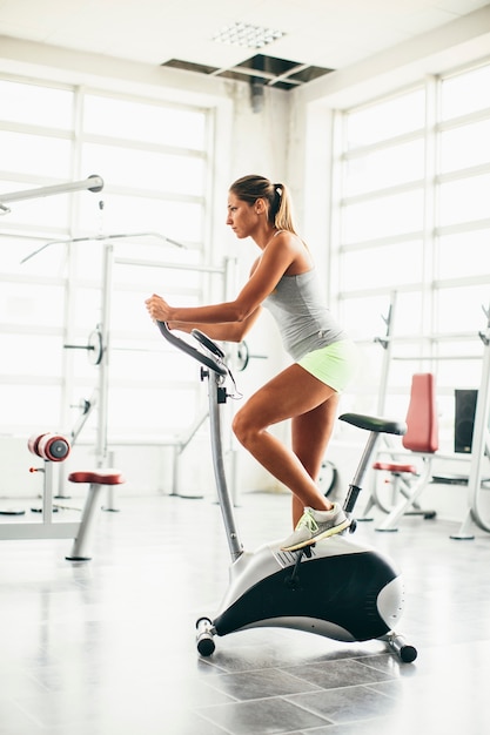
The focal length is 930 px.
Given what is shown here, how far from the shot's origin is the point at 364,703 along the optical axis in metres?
2.47

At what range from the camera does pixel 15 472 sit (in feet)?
25.1

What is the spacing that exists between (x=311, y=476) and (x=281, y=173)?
6265 millimetres

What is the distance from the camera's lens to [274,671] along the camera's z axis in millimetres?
2768

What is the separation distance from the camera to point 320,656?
295 cm

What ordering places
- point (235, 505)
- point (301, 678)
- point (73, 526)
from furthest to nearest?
point (235, 505)
point (73, 526)
point (301, 678)

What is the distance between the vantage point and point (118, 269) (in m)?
8.50

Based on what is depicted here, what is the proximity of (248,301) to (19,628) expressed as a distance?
1.39 m

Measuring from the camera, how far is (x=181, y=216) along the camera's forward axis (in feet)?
28.8

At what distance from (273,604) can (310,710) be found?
1.86 feet

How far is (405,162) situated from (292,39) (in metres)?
1.48

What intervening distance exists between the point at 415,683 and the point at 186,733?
785 mm

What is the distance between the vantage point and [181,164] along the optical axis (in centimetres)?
882

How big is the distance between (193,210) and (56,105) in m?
1.56

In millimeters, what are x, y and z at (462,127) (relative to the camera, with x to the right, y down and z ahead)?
(1812, -2003, 7723)

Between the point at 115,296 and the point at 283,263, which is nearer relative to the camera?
the point at 283,263

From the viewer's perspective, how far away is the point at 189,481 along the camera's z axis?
27.6 feet

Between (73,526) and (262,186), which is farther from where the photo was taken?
(73,526)

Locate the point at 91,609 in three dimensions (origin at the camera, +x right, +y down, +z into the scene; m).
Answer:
(-0.58, 0.92, 3.52)

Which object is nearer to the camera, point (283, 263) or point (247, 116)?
point (283, 263)

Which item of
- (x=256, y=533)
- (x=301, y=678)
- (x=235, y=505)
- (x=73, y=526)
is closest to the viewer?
(x=301, y=678)

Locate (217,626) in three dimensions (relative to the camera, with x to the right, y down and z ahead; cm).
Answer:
(-9, 83, 295)

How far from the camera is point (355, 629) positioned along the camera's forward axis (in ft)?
9.74
